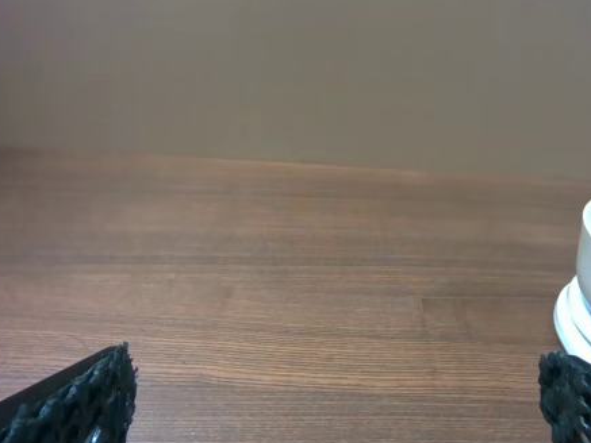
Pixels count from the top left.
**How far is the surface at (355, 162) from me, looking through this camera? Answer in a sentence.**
The camera depth at the surface at (355, 162) is 613 mm.

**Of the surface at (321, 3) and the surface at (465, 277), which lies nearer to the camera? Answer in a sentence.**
Comparing the surface at (321, 3) and the surface at (465, 277), the smaller distance from the camera belongs to the surface at (465, 277).

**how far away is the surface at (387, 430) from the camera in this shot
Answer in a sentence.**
Looking through the camera, the surface at (387, 430) is about 266 mm away.

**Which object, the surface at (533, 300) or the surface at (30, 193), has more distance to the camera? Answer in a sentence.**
Comparing the surface at (533, 300) with the surface at (30, 193), the object at greater depth is the surface at (30, 193).

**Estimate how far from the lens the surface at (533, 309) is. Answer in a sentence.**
The range from the camera to the surface at (533, 309) is 357 mm.

